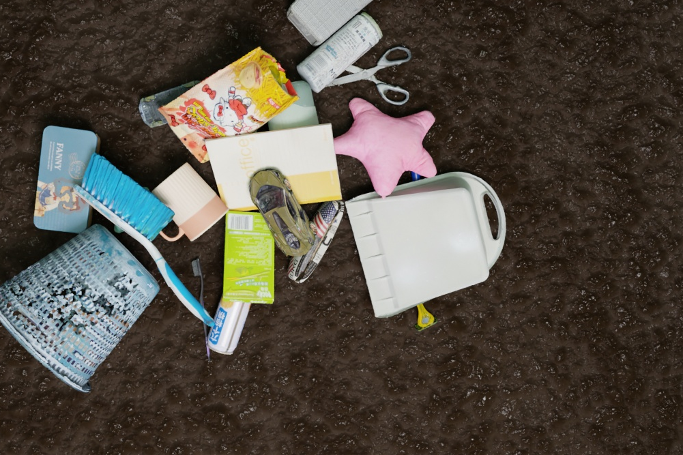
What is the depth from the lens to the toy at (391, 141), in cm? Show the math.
Edge pixels: (335, 152), (428, 153)
Real size across the line of sight ≈ 16.0 cm
Size in the image = √((428 − 335)² + (153 − 152)²) = 93 px
Focal length ≈ 630 px
Depth = focal length × real size ÷ size in the image = 630 × 16.0 ÷ 93 = 108.4 cm
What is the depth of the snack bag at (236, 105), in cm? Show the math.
Edge pixels: (178, 137), (285, 70)
Real size across the line of sight ≈ 20.2 cm
Size in the image = √((285 − 178)² + (137 − 70)²) = 126 px
Depth = focal length × real size ÷ size in the image = 630 × 20.2 ÷ 126 = 101.0 cm
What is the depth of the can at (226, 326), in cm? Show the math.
Edge pixels: (235, 301), (218, 353)
Real size across the line of sight ≈ 9.5 cm
Size in the image = √((235 − 218)² + (353 − 301)²) = 55 px
Depth = focal length × real size ÷ size in the image = 630 × 9.5 ÷ 55 = 108.8 cm
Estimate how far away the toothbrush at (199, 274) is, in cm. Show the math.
Edge pixels: (193, 259), (210, 360)
Real size across the line of sight ≈ 18.0 cm
Size in the image = √((210 − 193)² + (360 − 259)²) = 102 px
Depth = focal length × real size ÷ size in the image = 630 × 18.0 ÷ 102 = 111.2 cm
